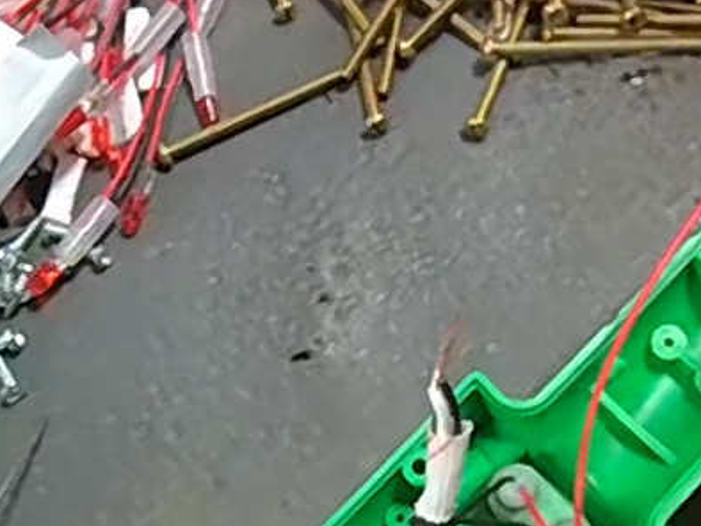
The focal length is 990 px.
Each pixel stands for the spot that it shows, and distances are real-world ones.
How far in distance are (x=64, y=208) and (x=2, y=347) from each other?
0.039 metres

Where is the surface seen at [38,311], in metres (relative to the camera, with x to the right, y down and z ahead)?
(-0.078, 0.012, 0.246)

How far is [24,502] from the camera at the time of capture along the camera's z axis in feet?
0.757

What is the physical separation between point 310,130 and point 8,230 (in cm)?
8.2

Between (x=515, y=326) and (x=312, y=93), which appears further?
(x=312, y=93)

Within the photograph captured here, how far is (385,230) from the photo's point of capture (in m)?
0.248

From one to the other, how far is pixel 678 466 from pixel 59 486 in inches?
5.46

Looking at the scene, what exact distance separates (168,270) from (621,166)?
4.54 inches

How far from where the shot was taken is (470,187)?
24.7 cm

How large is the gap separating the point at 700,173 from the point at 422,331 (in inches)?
3.03

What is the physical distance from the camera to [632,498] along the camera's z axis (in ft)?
0.664

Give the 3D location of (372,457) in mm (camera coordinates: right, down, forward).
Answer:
(5, 45, 228)

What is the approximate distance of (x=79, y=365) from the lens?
0.242 m

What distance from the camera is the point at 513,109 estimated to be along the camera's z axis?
9.96 inches

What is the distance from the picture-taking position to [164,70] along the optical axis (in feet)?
0.882

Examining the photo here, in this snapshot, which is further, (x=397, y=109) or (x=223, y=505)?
(x=397, y=109)

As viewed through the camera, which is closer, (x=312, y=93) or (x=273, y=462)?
(x=273, y=462)

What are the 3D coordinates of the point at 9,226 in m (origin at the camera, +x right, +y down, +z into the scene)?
(-0.088, -0.010, 0.254)

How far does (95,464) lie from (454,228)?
0.103m

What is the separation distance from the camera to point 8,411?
238 millimetres

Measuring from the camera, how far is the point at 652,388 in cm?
21.1
